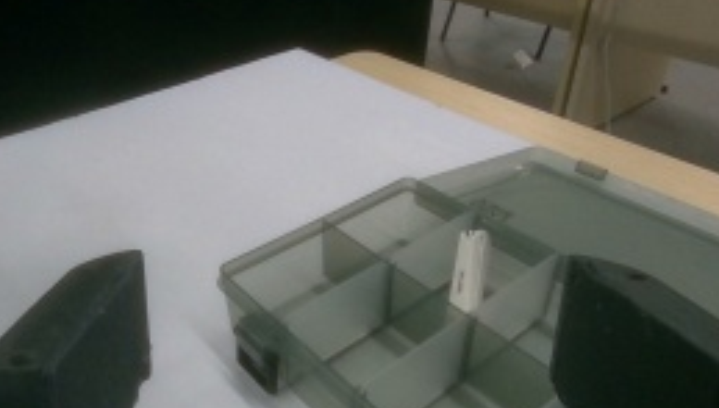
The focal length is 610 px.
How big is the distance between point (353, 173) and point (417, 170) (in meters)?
0.046

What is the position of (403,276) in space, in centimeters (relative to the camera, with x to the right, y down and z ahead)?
(2.0, 3.3, 27.7)

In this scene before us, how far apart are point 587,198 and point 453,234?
134mm

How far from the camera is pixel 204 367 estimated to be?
0.911 feet

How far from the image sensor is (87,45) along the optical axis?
86.8 cm

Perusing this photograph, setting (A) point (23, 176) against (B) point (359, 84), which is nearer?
(A) point (23, 176)

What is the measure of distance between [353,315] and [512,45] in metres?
2.679

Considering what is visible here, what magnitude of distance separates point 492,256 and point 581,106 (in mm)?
1705

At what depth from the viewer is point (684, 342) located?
7.3 cm

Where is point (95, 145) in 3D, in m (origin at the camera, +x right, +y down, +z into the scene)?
(-0.211, -0.047, 0.467)

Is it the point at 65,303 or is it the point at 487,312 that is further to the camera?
the point at 487,312

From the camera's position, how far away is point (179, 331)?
29.7 cm

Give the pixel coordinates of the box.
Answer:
(306, 301)

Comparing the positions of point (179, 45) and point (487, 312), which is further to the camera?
point (179, 45)

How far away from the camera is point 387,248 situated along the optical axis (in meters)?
0.360

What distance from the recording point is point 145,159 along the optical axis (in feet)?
1.480

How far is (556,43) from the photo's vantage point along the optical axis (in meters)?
2.797

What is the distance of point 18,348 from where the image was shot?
0.199ft
